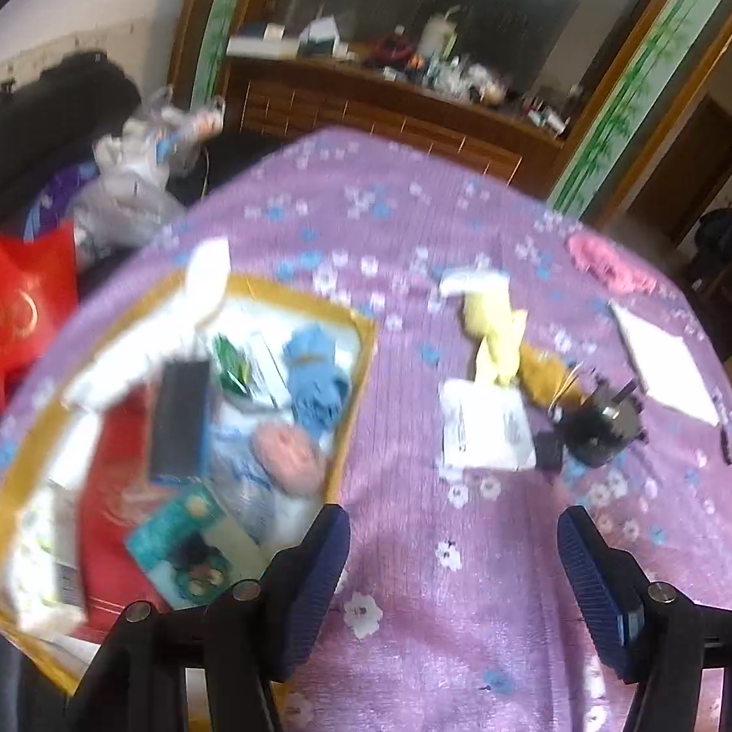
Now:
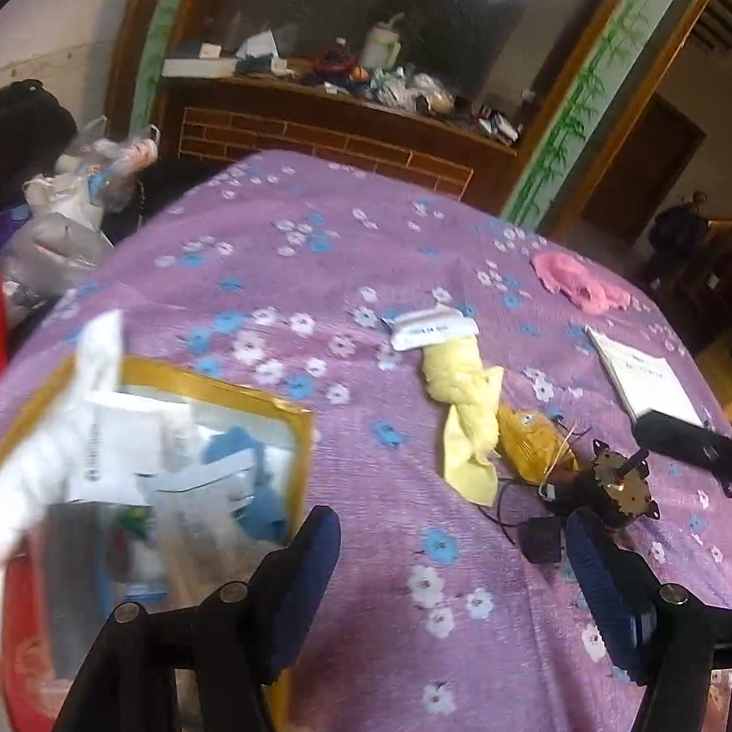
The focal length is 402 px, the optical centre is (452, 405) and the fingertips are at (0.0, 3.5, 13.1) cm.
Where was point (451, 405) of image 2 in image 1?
[483, 339]
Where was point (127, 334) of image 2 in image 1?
[231, 257]
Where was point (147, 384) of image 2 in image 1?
[246, 294]
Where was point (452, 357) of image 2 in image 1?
[487, 303]
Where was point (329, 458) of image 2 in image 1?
[383, 365]
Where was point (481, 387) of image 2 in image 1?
[508, 325]
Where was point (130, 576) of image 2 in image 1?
[219, 423]
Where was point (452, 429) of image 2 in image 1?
[482, 356]
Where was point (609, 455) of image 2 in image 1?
[608, 388]
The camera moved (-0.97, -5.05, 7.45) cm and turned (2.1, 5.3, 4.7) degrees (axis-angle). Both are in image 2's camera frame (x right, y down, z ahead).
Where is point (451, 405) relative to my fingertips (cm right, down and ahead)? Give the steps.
In image 1: (483, 339)
Lens distortion: small
With the camera's turn undone = (483, 339) rotated by (-2.1, -5.3, -4.7) degrees = (441, 353)
Disparity in y = 353 - 405 = -52 px
Pixels from centre = 353 - 405 = -52 px
Depth = (focal length * move down - pixels from centre * move ahead) / disparity = (402 * (-5.05) - (-52) * 7.45) / (-52) = (-2030.1 - (-387.4)) / (-52) = -1642.7 / (-52) = 31.6 cm
Right of the camera = (x - centre x) * depth / focal length = (451 - 452) * 31.6 / 402 = -0.1 cm
Down from the camera = (y - centre y) * depth / focal length = (405 - 405) * 31.6 / 402 = 0.0 cm
From the fingertips = (right, down, depth) - fingertips = (-0.1, 0.0, 31.6) - (0.0, 3.5, 13.1) = (-0.1, -3.5, 18.5) cm
Between the fingers? no
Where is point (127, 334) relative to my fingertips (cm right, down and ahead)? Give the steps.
In image 1: (231, 257)
Lens distortion: too large to triangulate
Depth by eye ~ 21.7 cm
Right of the camera ~ -23.6 cm
Down from the camera ~ -5.1 cm
From the fingertips = (right, down, depth) - fingertips = (-23.6, -5.1, 21.7) - (0.0, 3.5, 13.1) = (-23.6, -8.6, 8.6) cm
Between the fingers? no
